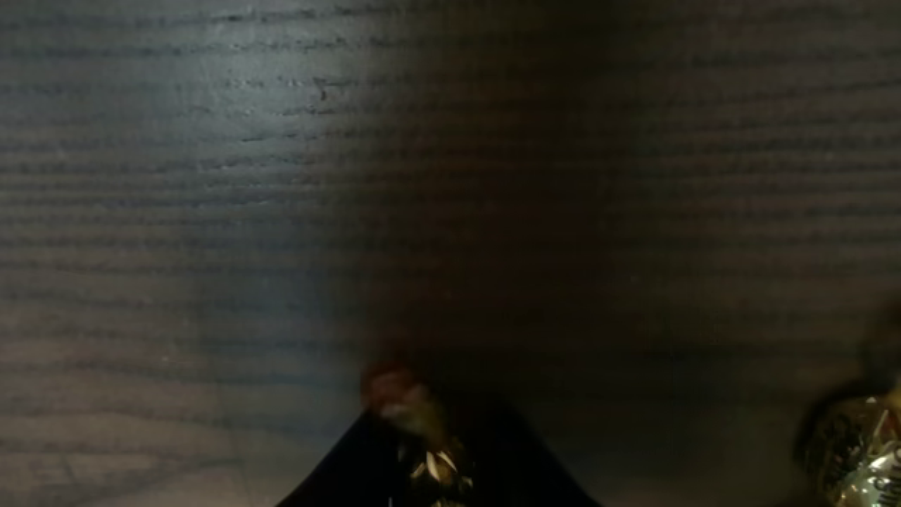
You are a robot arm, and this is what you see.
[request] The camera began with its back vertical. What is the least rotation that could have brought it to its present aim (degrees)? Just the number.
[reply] 71
